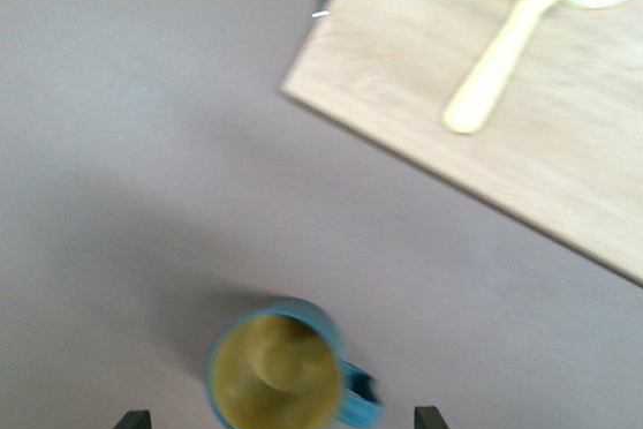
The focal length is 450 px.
estimated width of the thin handle at x=467, y=112 - 1.0 inches
distance camera to the thin handle at x=467, y=112 - 12.7 inches
the thin handle at x=467, y=112 size along longest axis - 4.1 inches
